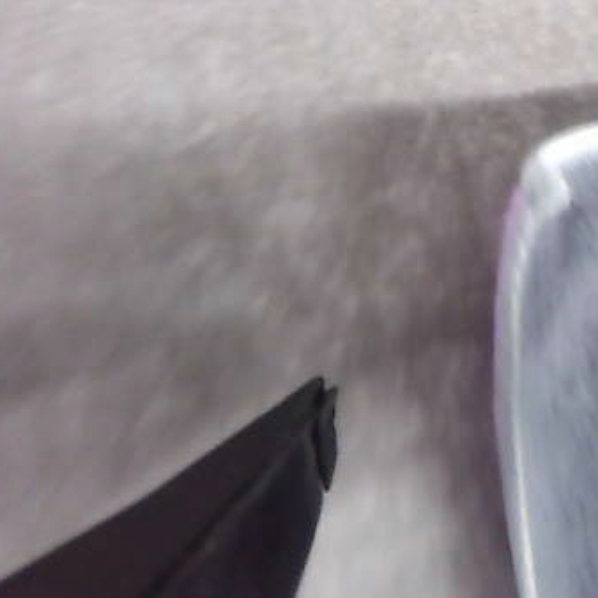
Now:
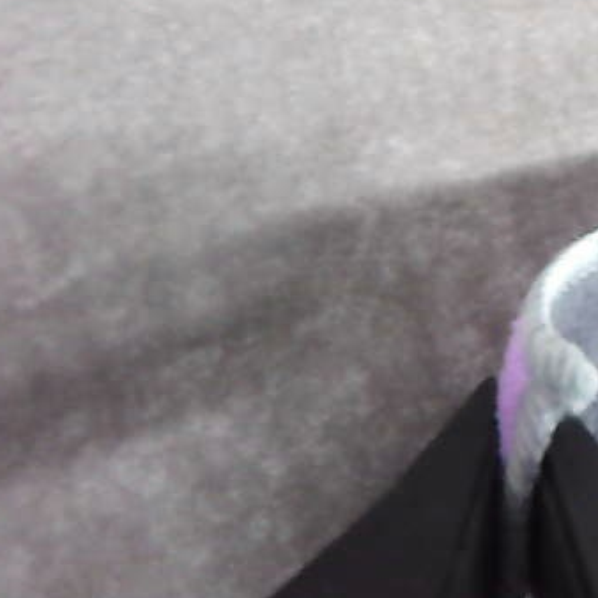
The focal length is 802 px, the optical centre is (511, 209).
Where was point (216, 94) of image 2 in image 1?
[316, 5]
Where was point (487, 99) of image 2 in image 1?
[527, 31]
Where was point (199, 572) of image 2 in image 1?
[292, 377]
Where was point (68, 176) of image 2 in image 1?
[203, 56]
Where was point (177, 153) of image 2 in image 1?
[285, 48]
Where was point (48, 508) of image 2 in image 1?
[180, 312]
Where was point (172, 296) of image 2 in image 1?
[278, 159]
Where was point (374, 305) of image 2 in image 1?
[432, 186]
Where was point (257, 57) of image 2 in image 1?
out of view
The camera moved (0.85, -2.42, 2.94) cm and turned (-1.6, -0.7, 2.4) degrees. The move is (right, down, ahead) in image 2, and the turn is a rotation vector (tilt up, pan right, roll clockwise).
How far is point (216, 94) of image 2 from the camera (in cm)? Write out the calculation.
In image 1: (316, 5)
Lens distortion: small
Corrected for the turn = (316, 5) rotated by (1.6, 0.7, -2.4) degrees = (316, -10)
Parallax in y = -10 − 94 = -104 px
Pixels from centre = -10 − 209 = -219 px
Depth = (focal length × move down − pixels from centre × move ahead) ÷ parallax = (802 × (-2.42) − (-219) × 2.94) ÷ (-104) = (-1940.84 − (-643.86)) ÷ (-104) = -1296.98 ÷ (-104) = 12.5 cm
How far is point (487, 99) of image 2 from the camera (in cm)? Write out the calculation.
In image 1: (527, 31)
Lens distortion: small
Corrected for the turn = (527, 31) rotated by (1.6, 0.7, -2.4) degrees = (529, 7)
Parallax in y = 7 − 99 = -92 px
Pixels from centre = 7 − 209 = -202 px
Depth = (focal length × move down − pixels from centre × move ahead) ÷ parallax = (802 × (-2.42) − (-202) × 2.94) ÷ (-92) = (-1940.84 − (-593.88)) ÷ (-92) = -1346.96 ÷ (-92) = 14.6 cm
